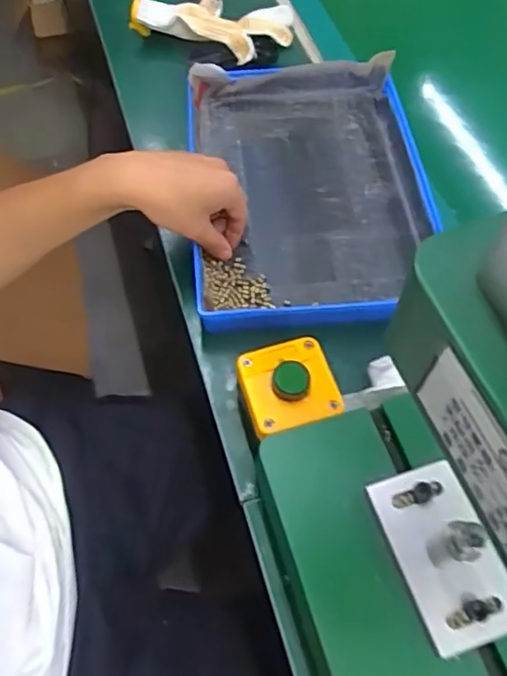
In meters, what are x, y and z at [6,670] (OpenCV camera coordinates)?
(-0.173, 0.229, 0.425)

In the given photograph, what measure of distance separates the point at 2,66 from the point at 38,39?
6.89 inches

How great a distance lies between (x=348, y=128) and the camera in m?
0.66

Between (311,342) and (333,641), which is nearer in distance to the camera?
(333,641)

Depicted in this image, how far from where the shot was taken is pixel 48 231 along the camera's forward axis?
477mm

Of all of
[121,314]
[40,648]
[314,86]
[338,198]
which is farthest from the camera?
[121,314]

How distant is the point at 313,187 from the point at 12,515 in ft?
1.39

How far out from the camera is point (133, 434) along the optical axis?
66.3cm

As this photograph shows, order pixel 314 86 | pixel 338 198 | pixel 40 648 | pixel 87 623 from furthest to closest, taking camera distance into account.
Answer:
pixel 314 86 > pixel 338 198 > pixel 87 623 > pixel 40 648

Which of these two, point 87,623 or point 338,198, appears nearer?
point 87,623

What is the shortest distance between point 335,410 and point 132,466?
279 millimetres

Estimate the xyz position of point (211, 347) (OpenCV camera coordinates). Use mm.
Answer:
(-39, 7, 536)

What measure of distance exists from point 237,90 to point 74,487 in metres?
0.47

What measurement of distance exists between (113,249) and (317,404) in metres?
1.12

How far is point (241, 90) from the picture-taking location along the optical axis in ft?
2.15

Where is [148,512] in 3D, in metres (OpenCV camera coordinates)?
(-0.107, 0.174, 0.608)

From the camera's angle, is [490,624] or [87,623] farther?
[87,623]

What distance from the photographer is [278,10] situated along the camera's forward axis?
0.74 metres

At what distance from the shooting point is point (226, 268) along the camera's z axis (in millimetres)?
559

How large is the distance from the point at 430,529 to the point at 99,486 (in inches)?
13.54

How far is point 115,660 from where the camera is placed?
1.761 feet

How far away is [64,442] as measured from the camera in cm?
62.6

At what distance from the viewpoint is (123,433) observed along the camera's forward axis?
0.66 metres
